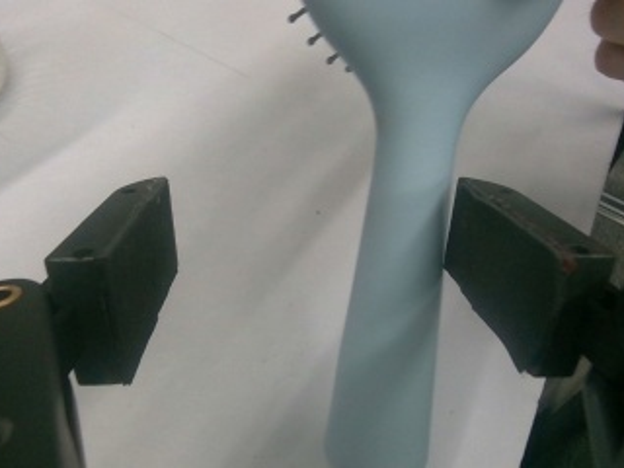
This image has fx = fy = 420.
the spot at pixel (422, 240) distance from lens (m) = 0.11
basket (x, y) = can't see any basket
